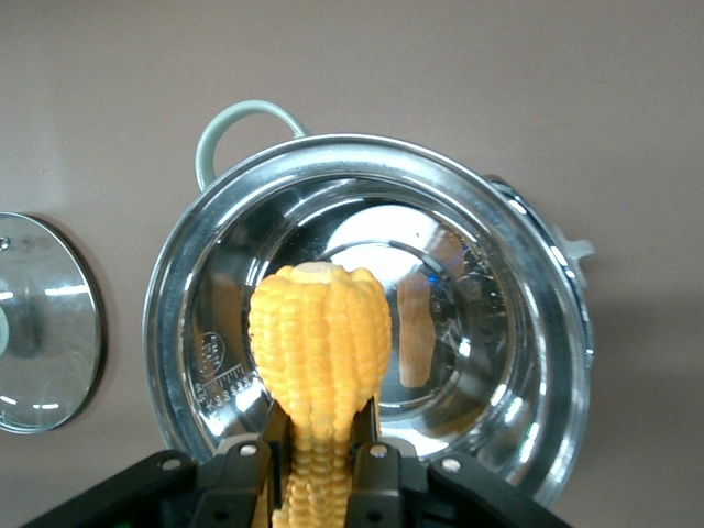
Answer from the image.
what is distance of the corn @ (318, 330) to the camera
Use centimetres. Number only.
13.3
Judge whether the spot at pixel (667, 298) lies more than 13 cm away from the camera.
yes
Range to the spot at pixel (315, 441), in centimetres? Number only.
13.9
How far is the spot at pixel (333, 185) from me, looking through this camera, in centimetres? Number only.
24.9
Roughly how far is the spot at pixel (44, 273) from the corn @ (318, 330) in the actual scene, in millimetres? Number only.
426
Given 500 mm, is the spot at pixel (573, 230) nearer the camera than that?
yes
